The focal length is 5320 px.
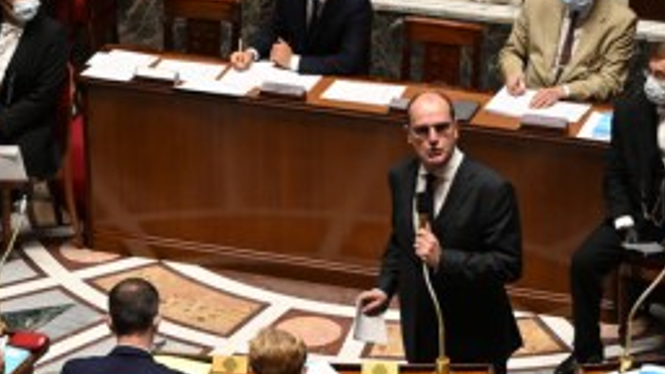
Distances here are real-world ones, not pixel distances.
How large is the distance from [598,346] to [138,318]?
3721mm

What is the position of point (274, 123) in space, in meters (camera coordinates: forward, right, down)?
(22.04, -0.24, -0.26)

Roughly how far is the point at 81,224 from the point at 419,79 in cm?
179

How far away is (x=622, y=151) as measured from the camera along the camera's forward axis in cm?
1997

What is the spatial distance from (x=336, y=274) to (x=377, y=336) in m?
4.40

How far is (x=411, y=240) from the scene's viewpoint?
18.3 meters

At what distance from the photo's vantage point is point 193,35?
24073 millimetres

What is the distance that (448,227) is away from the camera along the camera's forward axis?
18.3 m

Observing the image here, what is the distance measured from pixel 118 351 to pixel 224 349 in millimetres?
4216

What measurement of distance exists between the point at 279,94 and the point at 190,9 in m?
2.07

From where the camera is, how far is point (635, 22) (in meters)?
21.3

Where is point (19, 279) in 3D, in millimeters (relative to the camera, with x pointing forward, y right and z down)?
(22570, -1328, 391)

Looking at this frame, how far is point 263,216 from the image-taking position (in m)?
22.4

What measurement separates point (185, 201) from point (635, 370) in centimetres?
550

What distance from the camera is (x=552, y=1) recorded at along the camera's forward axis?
70.5ft

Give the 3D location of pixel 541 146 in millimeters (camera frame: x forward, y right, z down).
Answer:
(20963, 822, -158)

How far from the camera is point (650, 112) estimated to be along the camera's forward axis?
65.4ft

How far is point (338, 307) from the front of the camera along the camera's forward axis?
22.0m
